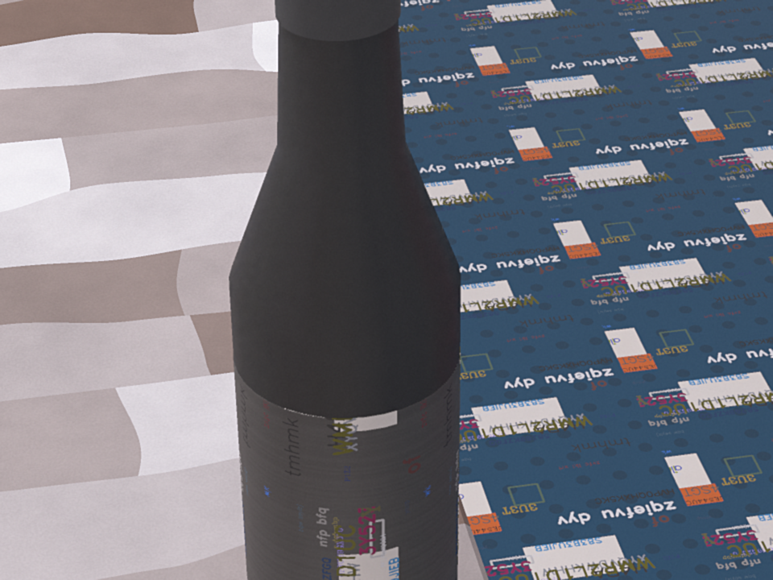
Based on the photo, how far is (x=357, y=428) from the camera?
541 millimetres

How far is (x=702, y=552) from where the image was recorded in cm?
201.8

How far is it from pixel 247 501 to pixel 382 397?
63mm

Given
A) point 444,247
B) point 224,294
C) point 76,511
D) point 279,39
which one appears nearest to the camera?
point 279,39

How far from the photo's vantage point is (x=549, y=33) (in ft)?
9.481

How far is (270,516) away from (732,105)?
2224 mm

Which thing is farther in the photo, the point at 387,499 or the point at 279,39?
the point at 387,499

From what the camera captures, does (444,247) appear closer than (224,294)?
Yes

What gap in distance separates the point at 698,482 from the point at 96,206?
1.351m

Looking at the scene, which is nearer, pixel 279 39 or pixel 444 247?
pixel 279 39

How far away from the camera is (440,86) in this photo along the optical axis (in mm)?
2771

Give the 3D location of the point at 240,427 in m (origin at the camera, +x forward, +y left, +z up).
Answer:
(0.566, 0.039, -0.036)

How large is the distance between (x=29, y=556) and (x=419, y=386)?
0.186 m

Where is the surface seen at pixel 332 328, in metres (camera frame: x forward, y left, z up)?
(0.525, 0.013, -0.009)

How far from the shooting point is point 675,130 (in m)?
2.672

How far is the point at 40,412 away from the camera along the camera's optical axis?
0.731 meters

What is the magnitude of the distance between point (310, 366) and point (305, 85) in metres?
0.073

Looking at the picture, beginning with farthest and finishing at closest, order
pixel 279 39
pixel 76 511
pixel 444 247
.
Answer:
pixel 76 511 > pixel 444 247 > pixel 279 39

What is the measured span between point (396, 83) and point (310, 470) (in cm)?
10.6

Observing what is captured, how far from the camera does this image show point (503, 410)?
7.225ft

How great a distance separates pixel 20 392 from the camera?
74.0 centimetres

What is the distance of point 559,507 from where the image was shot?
207.3 cm

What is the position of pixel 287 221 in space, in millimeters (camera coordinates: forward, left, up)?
(523, 24, 17)
